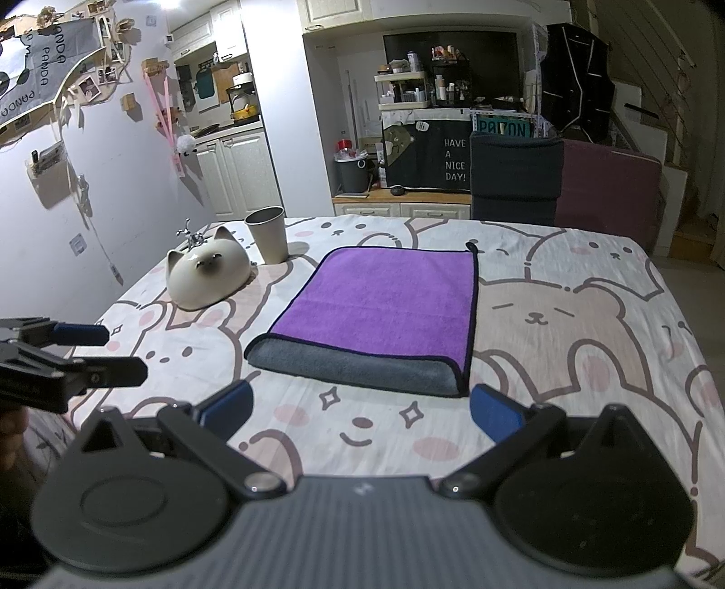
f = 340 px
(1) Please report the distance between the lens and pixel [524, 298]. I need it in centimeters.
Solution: 50.0 cm
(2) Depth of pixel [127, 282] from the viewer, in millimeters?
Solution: 1004 mm
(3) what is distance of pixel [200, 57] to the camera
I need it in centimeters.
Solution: 218.0 cm
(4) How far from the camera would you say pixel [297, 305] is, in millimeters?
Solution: 559 mm
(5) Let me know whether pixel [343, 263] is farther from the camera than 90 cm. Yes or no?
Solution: No
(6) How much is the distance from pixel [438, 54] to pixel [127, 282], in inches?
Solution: 82.8 in
